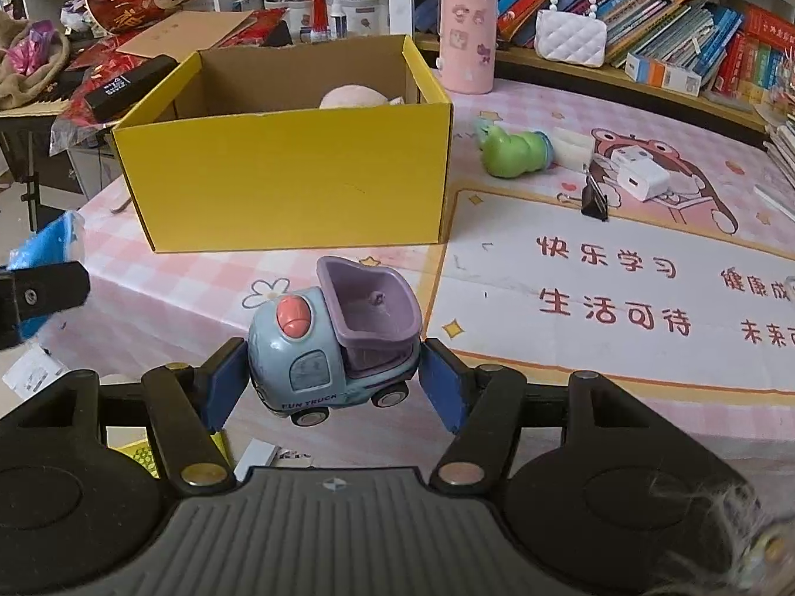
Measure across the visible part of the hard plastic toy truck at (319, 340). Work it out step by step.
Real size: about 5.0 cm
Endpoints: (248, 358), (421, 315)
Apparent size = sqrt((421 - 248)^2 + (358 - 315)^2) = 178 px
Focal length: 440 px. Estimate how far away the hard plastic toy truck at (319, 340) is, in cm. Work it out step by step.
Depth = focal length * real size / apparent size = 440 * 5.0 / 178 = 12.4 cm
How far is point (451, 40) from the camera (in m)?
0.568
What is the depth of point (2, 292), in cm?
9.9
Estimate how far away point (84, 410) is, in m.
0.068
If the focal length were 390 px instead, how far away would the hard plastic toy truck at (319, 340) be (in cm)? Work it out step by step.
Depth = focal length * real size / apparent size = 390 * 5.0 / 178 = 11.0 cm
